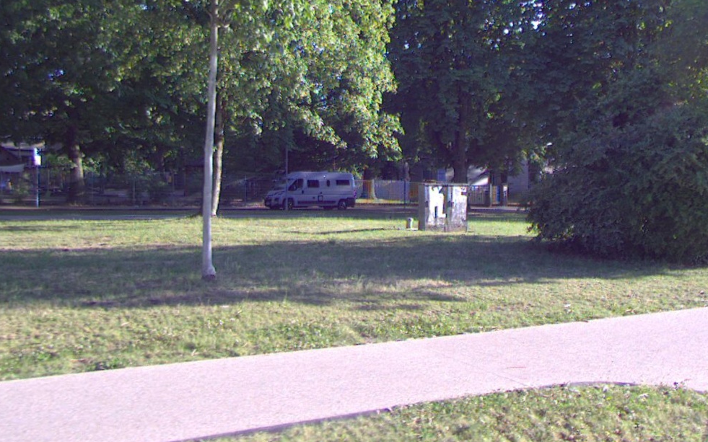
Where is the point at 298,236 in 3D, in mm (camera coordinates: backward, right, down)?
(-15246, -1196, 322)

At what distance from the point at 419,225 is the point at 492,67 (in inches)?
654

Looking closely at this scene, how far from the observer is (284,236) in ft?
49.7

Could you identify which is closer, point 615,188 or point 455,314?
point 455,314

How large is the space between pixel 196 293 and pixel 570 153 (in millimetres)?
8532

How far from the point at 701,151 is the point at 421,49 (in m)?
26.0

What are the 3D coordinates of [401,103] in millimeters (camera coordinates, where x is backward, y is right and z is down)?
(-37215, 2519, -5947)

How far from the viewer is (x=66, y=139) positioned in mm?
44339

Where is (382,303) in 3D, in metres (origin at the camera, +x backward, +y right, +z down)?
(-7.68, 0.31, 0.85)

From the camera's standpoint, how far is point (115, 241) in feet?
44.4

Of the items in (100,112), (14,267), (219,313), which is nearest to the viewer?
(219,313)

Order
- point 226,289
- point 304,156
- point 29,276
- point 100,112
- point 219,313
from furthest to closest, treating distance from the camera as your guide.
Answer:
point 304,156 > point 100,112 > point 29,276 > point 226,289 > point 219,313

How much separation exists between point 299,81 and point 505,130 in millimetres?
23012

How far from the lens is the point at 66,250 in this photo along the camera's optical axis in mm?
11467

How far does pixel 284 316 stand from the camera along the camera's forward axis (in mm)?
6889

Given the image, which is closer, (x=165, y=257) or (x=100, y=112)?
(x=165, y=257)

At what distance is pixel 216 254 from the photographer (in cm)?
1107

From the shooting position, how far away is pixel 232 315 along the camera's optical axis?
6738 mm

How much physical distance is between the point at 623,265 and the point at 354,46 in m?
9.65

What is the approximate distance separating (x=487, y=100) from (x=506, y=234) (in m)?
22.2

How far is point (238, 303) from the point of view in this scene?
7.11 m

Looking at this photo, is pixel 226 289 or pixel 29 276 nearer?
pixel 226 289

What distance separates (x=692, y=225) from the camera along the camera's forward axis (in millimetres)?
12173
